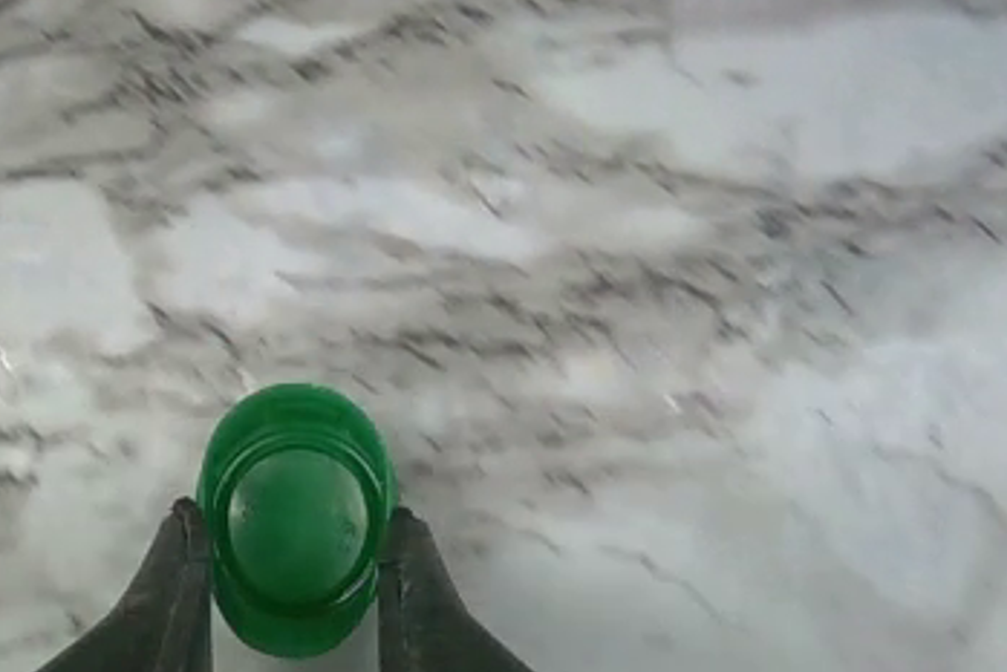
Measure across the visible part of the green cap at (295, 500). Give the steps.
Actual span ≈ 3.4 cm
Opposite edges: (263, 649), (320, 387)
Span in pixels = √((320 − 263)² + (649 − 387)²) = 268 px
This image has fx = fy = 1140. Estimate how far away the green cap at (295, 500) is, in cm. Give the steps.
Depth = focal length × actual span / span in pixels = 1140 × 3.4 / 268 = 14.5 cm
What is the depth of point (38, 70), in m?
0.18
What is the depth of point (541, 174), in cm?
16.9
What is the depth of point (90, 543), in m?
0.17
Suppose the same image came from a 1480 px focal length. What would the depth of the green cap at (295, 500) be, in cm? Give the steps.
Depth = focal length × actual span / span in pixels = 1480 × 3.4 / 268 = 18.8 cm
